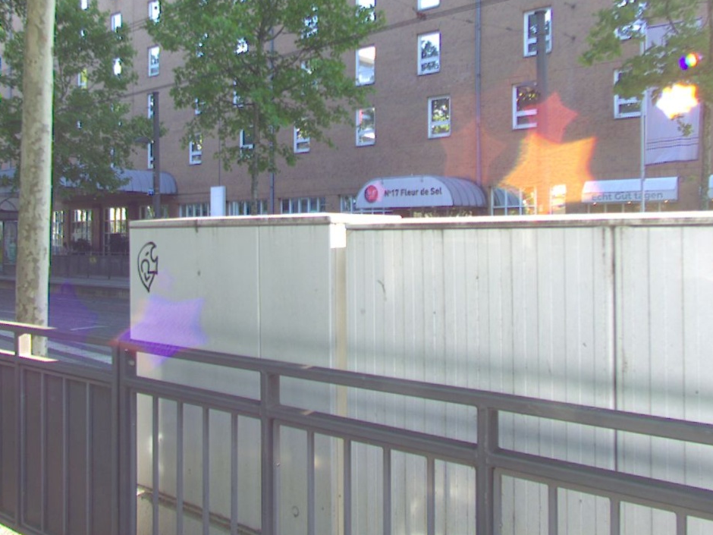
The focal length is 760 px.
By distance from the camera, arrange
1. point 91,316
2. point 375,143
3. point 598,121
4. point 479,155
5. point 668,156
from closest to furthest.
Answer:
point 91,316 < point 668,156 < point 598,121 < point 479,155 < point 375,143

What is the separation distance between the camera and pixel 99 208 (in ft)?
156

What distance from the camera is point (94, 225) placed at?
47.7m

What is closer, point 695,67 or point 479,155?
point 695,67

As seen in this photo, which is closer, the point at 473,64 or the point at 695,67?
the point at 695,67

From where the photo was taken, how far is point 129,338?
12570 mm

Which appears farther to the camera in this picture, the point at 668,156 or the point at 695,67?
the point at 668,156

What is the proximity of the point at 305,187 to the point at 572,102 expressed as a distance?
13.4 m

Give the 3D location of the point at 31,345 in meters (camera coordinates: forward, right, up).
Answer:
(9.79, -4.37, -1.03)

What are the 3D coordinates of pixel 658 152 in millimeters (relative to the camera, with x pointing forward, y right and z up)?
(23175, 8673, 3309)

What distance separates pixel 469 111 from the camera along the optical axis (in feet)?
104

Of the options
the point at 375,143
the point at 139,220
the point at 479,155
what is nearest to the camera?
the point at 139,220

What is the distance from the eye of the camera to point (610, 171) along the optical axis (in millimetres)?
28640

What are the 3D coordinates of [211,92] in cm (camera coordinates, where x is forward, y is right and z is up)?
(1985, -392, 457)

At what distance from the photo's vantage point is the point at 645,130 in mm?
23390

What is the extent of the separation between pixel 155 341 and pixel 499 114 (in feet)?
72.4

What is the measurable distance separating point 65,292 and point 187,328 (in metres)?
10.2

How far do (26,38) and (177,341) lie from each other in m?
8.74

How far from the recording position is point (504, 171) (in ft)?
102

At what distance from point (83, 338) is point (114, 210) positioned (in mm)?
36253

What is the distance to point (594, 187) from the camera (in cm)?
2882

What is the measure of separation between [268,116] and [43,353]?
549 inches

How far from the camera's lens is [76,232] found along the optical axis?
49766 mm
